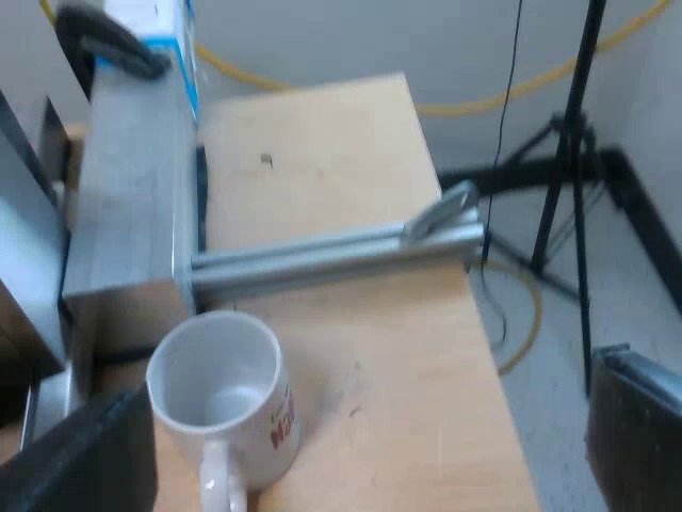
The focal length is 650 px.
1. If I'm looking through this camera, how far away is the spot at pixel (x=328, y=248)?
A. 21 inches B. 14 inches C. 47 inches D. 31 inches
A.
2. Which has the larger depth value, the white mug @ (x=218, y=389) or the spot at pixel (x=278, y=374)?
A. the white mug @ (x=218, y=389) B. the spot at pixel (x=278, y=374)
A.
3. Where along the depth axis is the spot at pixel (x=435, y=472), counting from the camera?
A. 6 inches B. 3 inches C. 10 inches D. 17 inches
D.
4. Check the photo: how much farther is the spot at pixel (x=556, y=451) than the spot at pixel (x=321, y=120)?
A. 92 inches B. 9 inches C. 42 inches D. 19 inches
D.
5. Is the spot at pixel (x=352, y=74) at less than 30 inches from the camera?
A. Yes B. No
B.
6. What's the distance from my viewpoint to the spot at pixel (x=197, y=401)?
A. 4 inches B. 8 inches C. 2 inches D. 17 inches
D.
